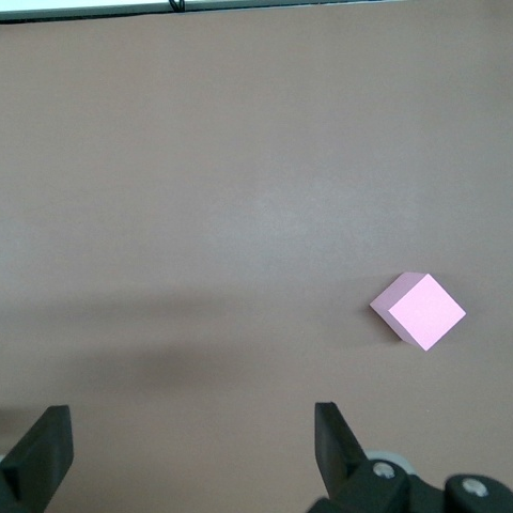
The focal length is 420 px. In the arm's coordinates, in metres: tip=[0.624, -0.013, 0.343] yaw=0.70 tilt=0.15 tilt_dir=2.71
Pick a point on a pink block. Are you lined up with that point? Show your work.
Pink block: at (415, 305)
Spot straight below the gripper: (228, 311)
Offset right in the image: about 0.202 m
Offset up in the image: about 0.013 m
Image right, in the arm's axes = (cos(yaw), sin(yaw)) = (cos(0.70), sin(0.70)) = (0.765, 0.644)
Image up, in the arm's axes = (-sin(yaw), cos(yaw)) = (-0.644, 0.765)
Move = offset right * image right + offset up * image up = 0.202 * (0.765, 0.644) + 0.013 * (-0.644, 0.765) = (0.146, 0.140) m
Target = tip + move = (0.624, -0.013) + (0.146, 0.140) = (0.770, 0.127) m
Distance to move = sqrt(0.146^2 + 0.140^2) = 0.202 m
Lined up (within 0.02 m)? 0.202 >= 0.02, so no
